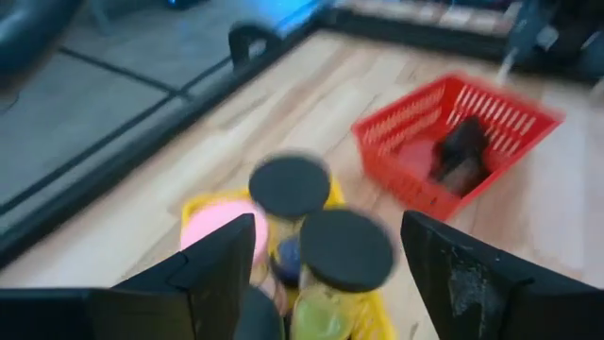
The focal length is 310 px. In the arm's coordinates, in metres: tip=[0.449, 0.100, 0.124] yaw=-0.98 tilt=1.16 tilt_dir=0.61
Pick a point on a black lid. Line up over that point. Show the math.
Black lid: pixel (346, 251)
Where the gripper would land: (331, 267)
Offset right in the image ≈ 0.008 m
Offset up in the image ≈ 0.008 m
Image right, in the arm's axes = (cos(yaw), sin(yaw)) = (cos(-0.98), sin(-0.98)) = (0.557, -0.830)
Image up, in the arm's axes = (-sin(yaw), cos(yaw)) = (0.830, 0.557)
Move = offset right × image right + offset up × image up = 0.008 × (0.557, -0.830) + 0.008 × (0.830, 0.557) = (0.011, -0.002) m
New position = tip + move = (0.449, 0.100) + (0.011, -0.002) = (0.460, 0.098) m
Distance to move = √(0.011² + (-0.002)²) = 0.011 m
Lined up before moving (within 0.02 m)? 0.011 < 0.02, so yes
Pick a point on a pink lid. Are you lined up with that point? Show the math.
Pink lid: pixel (221, 212)
Where the gripper would land: (331, 267)
Offset right in the image ≈ -0.054 m
Offset up in the image ≈ 0.034 m
Image right, in the arm's axes = (cos(yaw), sin(yaw)) = (cos(-0.98), sin(-0.98)) = (0.557, -0.830)
Image up, in the arm's axes = (-sin(yaw), cos(yaw)) = (0.830, 0.557)
Move = offset right × image right + offset up × image up = -0.054 × (0.557, -0.830) + 0.034 × (0.830, 0.557) = (-0.002, 0.064) m
New position = tip + move = (0.449, 0.100) + (-0.002, 0.064) = (0.447, 0.164) m
Distance to move = √((-0.002)² + 0.064²) = 0.064 m
Lined up (within 0.02 m)? 0.064 ≥ 0.02, so no
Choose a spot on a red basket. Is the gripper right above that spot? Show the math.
Red basket: pixel (422, 116)
Where the gripper would land: (331, 267)
Offset right in the image ≈ 0.113 m
Offset up in the image ≈ 0.213 m
Image right, in the arm's axes = (cos(yaw), sin(yaw)) = (cos(-0.98), sin(-0.98)) = (0.557, -0.830)
Image up, in the arm's axes = (-sin(yaw), cos(yaw)) = (0.830, 0.557)
Move = offset right × image right + offset up × image up = 0.113 × (0.557, -0.830) + 0.213 × (0.830, 0.557) = (0.240, 0.025) m
New position = tip + move = (0.449, 0.100) + (0.240, 0.025) = (0.689, 0.125) m
Distance to move = √(0.240² + 0.025²) = 0.241 m
Lined up (within 0.02 m)? 0.241 ≥ 0.02, so no
